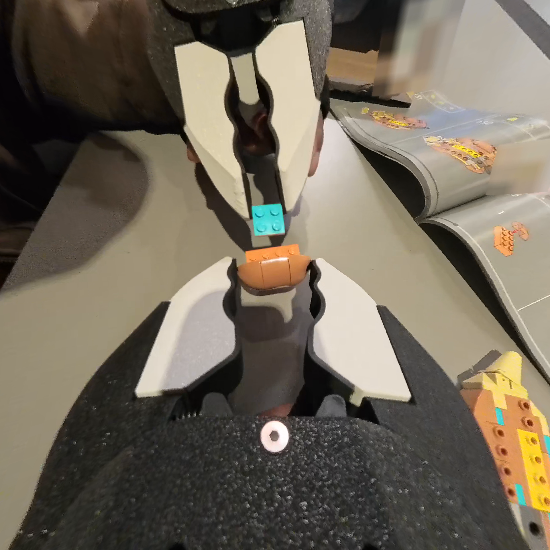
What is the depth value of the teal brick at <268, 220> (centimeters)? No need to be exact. 12 cm
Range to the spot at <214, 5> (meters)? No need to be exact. 0.11 m
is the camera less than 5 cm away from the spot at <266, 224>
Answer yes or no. No
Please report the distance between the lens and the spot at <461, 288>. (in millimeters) 175 mm
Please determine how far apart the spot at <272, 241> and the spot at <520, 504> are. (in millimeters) 199 mm
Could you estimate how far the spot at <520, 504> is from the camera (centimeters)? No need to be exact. 11 cm
